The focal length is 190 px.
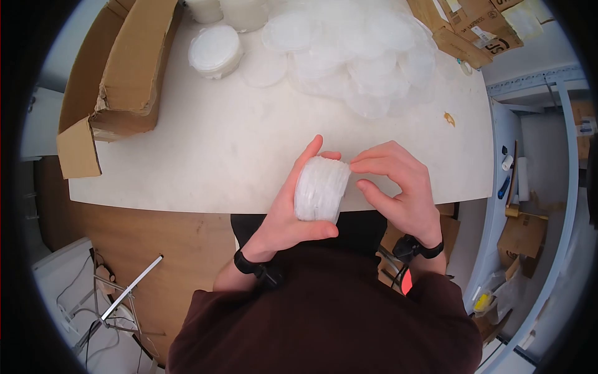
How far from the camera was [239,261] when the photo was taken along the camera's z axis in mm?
292

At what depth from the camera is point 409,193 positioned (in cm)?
20.0

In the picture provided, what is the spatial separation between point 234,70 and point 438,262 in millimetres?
544

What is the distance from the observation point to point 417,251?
28.0cm

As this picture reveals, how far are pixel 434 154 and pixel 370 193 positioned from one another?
0.259m

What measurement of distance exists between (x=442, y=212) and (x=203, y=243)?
1.533 meters

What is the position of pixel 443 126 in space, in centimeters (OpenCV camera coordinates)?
(31.1, -12.9, 35.8)

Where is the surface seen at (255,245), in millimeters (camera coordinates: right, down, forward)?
(-86, 98, 275)

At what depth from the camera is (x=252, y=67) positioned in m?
0.283

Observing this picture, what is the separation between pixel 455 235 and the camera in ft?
3.402

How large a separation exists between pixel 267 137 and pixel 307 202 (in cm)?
15.1

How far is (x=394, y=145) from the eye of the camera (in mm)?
228

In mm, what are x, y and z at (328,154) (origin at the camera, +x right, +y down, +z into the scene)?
(25, -39, 267)

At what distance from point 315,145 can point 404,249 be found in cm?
21.8

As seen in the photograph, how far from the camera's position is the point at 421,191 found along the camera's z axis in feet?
0.644

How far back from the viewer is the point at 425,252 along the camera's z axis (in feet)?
0.896

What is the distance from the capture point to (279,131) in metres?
0.309

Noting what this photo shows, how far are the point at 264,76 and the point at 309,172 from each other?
201 millimetres
